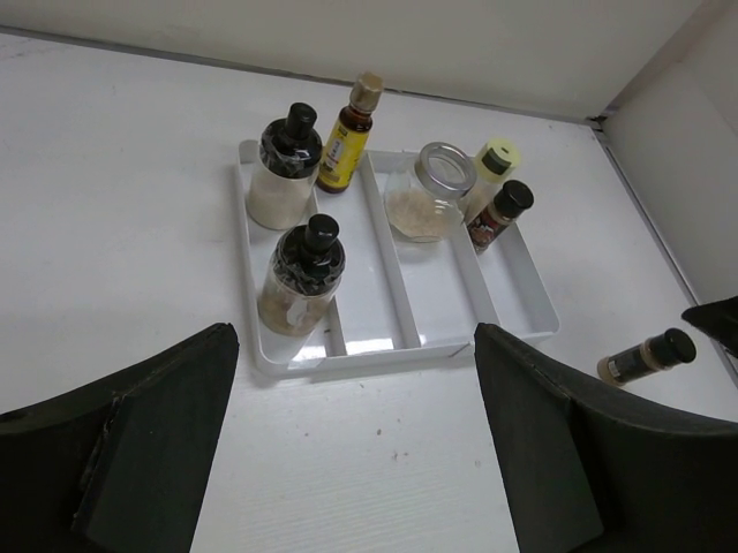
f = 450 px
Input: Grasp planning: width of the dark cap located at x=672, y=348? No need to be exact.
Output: About 4 centimeters.
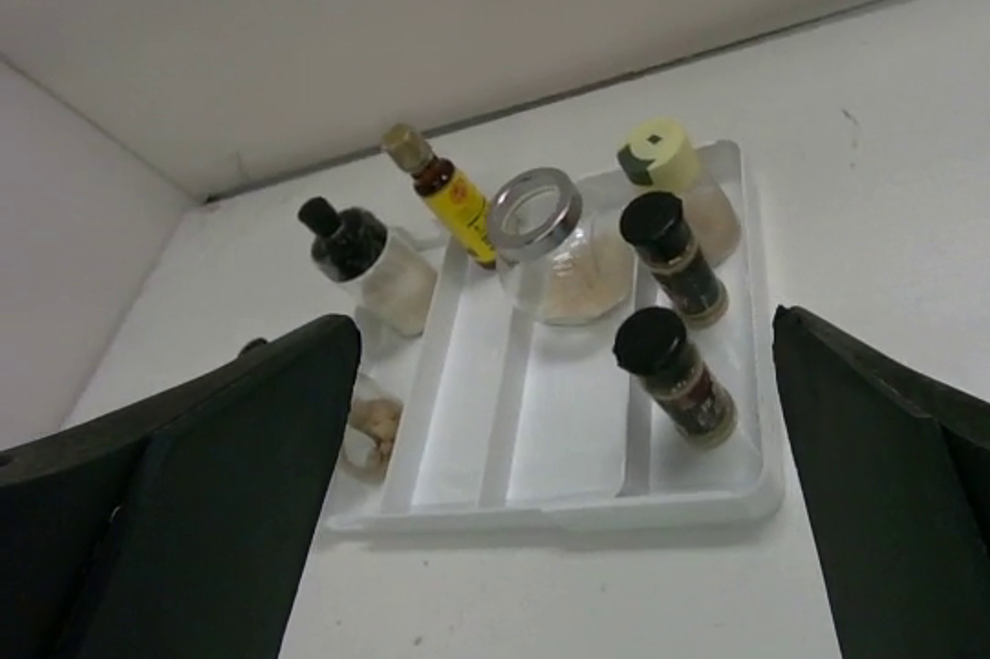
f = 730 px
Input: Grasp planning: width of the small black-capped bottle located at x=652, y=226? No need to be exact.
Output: About 3 centimeters.
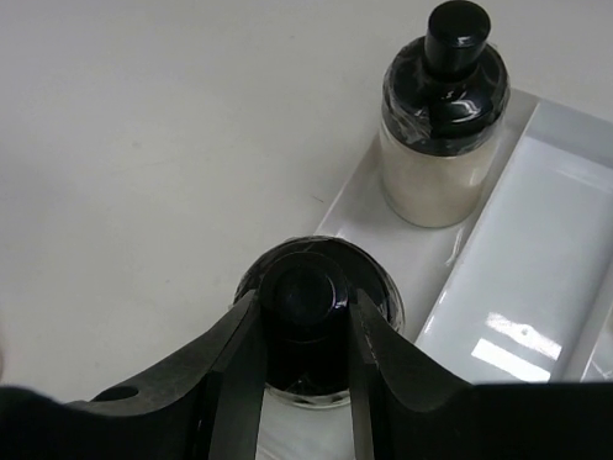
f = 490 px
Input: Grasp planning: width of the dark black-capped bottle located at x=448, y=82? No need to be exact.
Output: About 5 centimeters.
